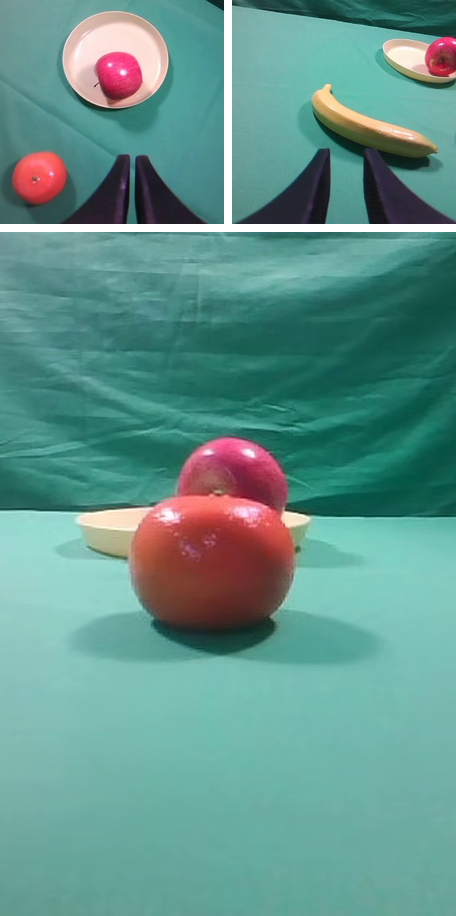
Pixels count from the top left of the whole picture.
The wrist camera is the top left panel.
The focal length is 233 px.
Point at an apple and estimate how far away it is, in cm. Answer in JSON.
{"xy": [118, 75], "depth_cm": 34.6}
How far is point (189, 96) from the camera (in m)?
0.381
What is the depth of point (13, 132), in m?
0.349
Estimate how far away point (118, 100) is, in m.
0.377
